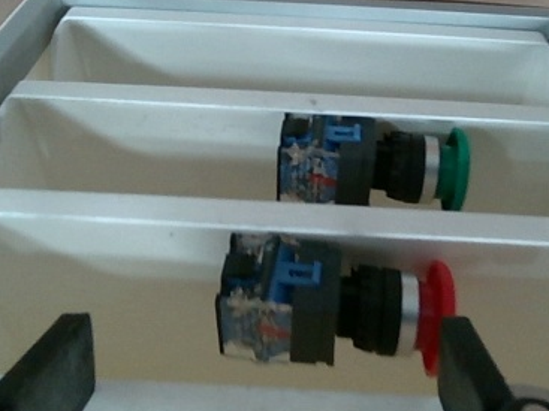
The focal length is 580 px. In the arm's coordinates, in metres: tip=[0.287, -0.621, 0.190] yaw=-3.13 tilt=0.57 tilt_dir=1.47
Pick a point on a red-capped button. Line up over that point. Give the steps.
Red-capped button: at (337, 302)
Going straight down, the gripper lands at: (278, 261)
Offset right in the image ≈ 0.020 m
Offset up in the image ≈ -0.009 m
Image right, in the arm's axes = (cos(yaw), sin(yaw)) = (cos(-3.13), sin(-3.13)) = (-1.000, -0.012)
Image up, in the arm's axes = (-sin(yaw), cos(yaw)) = (0.012, -1.000)
Move = offset right · image right + offset up · image up = 0.020 · (-1.000, -0.012) + (-0.009) · (0.012, -1.000) = (-0.020, 0.009) m
New position = tip + move = (0.287, -0.621) + (-0.020, 0.009) = (0.267, -0.612) m
Length of the move = √((-0.020)² + 0.009²) = 0.022 m
Already lined up (within 0.02 m)? 0.022 ≥ 0.02, so no
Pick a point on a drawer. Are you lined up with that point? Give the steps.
Drawer: at (299, 212)
Going straight down, the gripper lands at: (278, 261)
Offset right in the image ≈ 0.006 m
Offset up in the image ≈ 0.008 m
Image right, in the arm's axes = (cos(yaw), sin(yaw)) = (cos(-3.13), sin(-3.13)) = (-1.000, -0.012)
Image up, in the arm's axes = (-sin(yaw), cos(yaw)) = (0.012, -1.000)
Move = offset right · image right + offset up · image up = 0.006 · (-1.000, -0.012) + 0.008 · (0.012, -1.000) = (-0.006, -0.008) m
New position = tip + move = (0.287, -0.621) + (-0.006, -0.008) = (0.281, -0.629) m
Length of the move = √((-0.006)² + (-0.008)²) = 0.010 m
Lined up (within 0.02 m)? 0.010 < 0.02, so yes
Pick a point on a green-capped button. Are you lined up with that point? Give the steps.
Green-capped button: at (374, 166)
Going straight down, the gripper lands at: (278, 261)
Offset right in the image ≈ 0.034 m
Offset up in the image ≈ -0.006 m (measured parallel to the ground, though from here the point appears above the landing spot)
Image right, in the arm's axes = (cos(yaw), sin(yaw)) = (cos(-3.13), sin(-3.13)) = (-1.000, -0.012)
Image up, in the arm's axes = (-sin(yaw), cos(yaw)) = (0.012, -1.000)
Move = offset right · image right + offset up · image up = 0.034 · (-1.000, -0.012) + (-0.006) · (0.012, -1.000) = (-0.034, 0.006) m
New position = tip + move = (0.287, -0.621) + (-0.034, 0.006) = (0.253, -0.615) m
Length of the move = √((-0.034)² + 0.006²) = 0.035 m
Lined up (within 0.02 m)? 0.035 ≥ 0.02, so no
